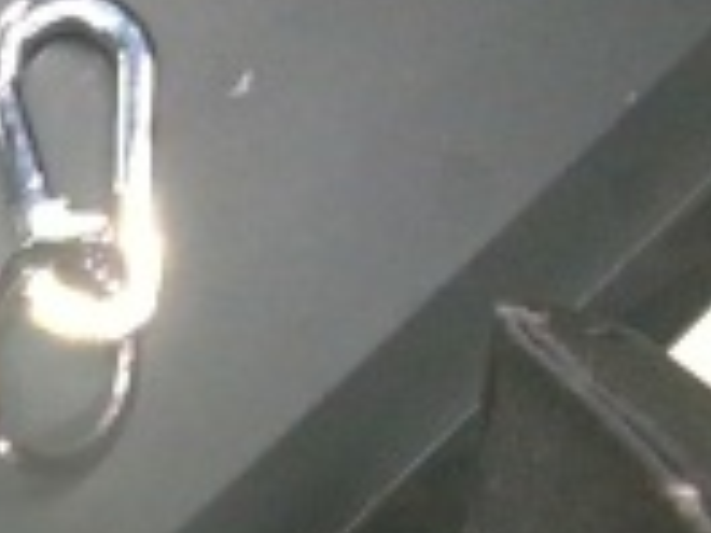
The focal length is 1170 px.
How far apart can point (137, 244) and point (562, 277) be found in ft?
0.206

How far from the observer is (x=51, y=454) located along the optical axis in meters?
0.152

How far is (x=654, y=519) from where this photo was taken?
0.082 meters

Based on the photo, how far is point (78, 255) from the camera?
0.156 m

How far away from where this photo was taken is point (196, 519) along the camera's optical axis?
15.8 centimetres

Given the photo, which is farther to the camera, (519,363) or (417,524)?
(417,524)

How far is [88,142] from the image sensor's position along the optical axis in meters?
0.159

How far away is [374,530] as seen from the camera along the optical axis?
0.544 feet

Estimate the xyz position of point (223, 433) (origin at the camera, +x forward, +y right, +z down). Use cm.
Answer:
(16.1, -1.8, 2.3)

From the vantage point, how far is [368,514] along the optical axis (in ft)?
0.547

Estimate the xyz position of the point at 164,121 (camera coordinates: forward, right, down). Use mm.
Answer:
(164, -27, -20)

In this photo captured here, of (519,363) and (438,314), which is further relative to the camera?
(438,314)

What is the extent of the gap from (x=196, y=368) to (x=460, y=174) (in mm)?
48

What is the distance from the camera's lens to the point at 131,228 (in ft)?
0.522

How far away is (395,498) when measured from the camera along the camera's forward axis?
16.8 centimetres

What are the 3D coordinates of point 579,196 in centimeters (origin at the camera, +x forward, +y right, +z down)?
(18.4, 3.1, -1.0)

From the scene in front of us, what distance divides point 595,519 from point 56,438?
3.33 inches

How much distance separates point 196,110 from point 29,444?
52 mm

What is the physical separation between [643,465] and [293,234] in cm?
9.1

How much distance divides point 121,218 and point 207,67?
0.083ft
